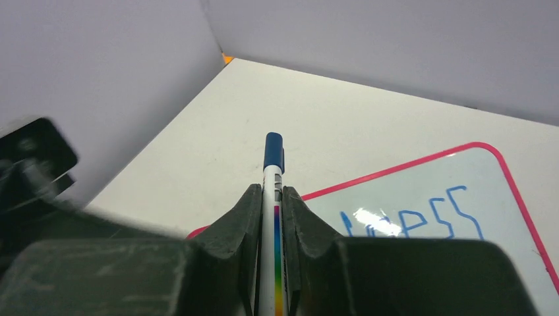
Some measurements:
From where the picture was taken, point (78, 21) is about 52.9 cm away.
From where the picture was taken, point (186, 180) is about 57.9 cm away.
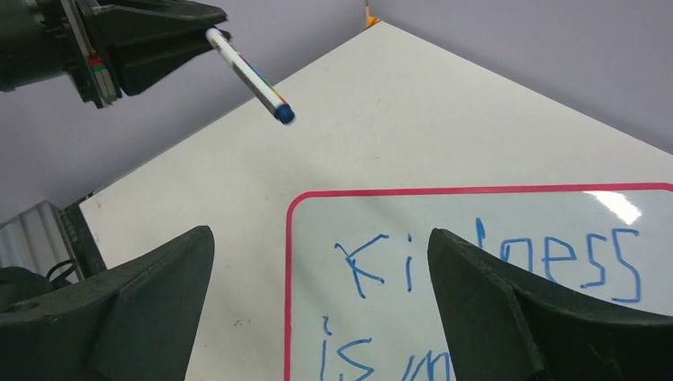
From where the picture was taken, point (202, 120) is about 77.4 cm away.
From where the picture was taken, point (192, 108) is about 74.5 cm away.
